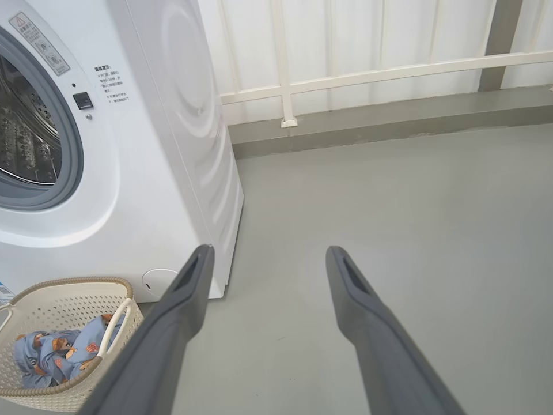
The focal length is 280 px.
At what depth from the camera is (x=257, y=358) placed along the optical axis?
0.51 metres

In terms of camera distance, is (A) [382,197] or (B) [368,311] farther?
(A) [382,197]

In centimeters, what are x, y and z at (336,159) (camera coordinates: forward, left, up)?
(106.0, -22.3, 17.5)

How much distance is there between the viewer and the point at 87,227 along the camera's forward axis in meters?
0.51

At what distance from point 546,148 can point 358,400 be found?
99.0 cm

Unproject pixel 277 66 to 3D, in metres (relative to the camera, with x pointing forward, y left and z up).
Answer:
(1.158, -0.005, 0.578)

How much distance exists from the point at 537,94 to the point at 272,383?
4.530 ft

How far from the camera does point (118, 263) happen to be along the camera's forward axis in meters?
0.54

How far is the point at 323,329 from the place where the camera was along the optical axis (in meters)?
0.53

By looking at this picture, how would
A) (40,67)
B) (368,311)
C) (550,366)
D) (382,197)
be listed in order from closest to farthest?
(368,311) → (40,67) → (550,366) → (382,197)

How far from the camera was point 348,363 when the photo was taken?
475 mm

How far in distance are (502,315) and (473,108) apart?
2.884ft

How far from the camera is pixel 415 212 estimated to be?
75.3cm

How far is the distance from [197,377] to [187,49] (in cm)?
60.8

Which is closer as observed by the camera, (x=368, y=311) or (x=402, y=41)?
(x=368, y=311)

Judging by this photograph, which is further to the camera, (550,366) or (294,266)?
(294,266)

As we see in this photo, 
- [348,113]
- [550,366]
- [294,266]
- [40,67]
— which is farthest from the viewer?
[348,113]

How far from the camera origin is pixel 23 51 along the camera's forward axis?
1.123 ft

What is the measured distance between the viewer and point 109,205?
471 millimetres

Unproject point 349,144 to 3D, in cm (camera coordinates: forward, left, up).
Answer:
(114.8, -29.5, 25.2)

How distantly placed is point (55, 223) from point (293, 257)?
19.84 inches

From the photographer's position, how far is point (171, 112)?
443 millimetres

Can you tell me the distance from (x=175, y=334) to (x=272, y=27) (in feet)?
4.12
